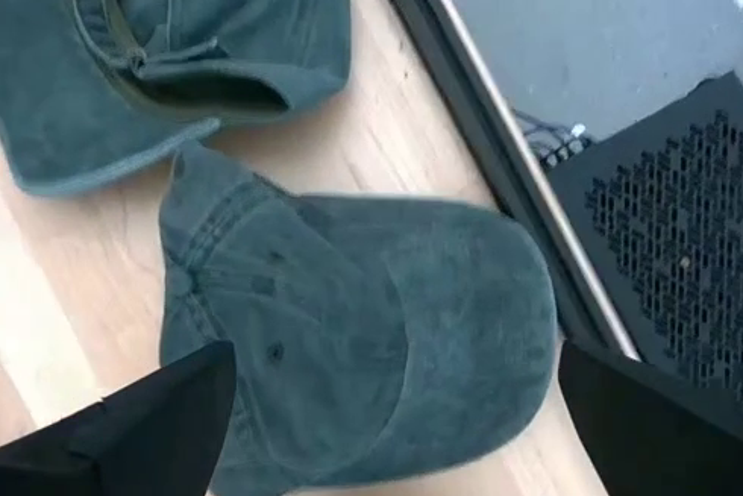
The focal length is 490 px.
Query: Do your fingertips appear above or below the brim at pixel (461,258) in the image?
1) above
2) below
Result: 2
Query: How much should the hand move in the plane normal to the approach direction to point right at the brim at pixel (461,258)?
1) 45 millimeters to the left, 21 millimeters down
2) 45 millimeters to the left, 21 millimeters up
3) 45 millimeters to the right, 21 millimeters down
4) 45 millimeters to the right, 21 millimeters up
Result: 3
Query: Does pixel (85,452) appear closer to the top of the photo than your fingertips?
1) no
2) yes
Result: 1
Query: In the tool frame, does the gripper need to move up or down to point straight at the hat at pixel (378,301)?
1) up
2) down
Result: 2
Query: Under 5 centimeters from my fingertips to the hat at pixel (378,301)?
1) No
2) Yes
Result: 1
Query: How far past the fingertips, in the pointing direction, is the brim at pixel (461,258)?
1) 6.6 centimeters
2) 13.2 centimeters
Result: 2
